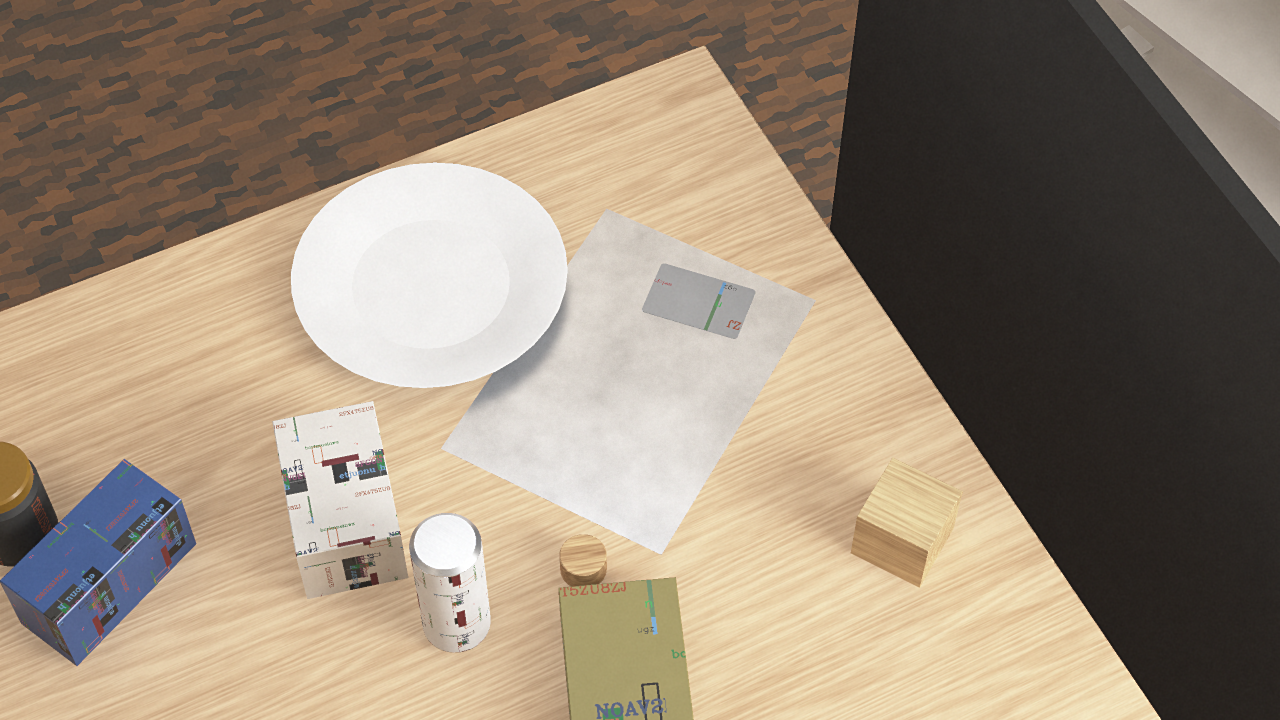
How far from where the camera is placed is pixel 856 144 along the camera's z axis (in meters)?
2.282

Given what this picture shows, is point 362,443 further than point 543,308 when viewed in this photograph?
No

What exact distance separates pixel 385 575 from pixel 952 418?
1.586 feet

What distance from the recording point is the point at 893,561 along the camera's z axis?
1.741 metres

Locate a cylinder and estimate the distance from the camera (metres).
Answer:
(583,560), 1.736 metres

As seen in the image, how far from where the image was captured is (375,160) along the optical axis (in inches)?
108.29

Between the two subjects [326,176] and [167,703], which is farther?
[326,176]

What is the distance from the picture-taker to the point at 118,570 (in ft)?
5.529

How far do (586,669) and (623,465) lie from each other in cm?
20.5

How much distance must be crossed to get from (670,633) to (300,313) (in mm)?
434

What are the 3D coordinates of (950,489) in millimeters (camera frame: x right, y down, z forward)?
(242, 101, 1730)

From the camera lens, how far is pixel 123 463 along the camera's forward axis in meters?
1.725

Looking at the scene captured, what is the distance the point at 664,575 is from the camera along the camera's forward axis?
5.763 ft

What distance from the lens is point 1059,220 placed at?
192.4 centimetres

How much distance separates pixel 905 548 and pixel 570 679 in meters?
0.278

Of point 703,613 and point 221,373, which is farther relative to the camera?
point 221,373

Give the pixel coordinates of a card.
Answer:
[698, 301]

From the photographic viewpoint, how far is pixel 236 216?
8.866 ft

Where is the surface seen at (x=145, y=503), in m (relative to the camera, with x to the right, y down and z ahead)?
(-0.380, 0.110, 1.706)
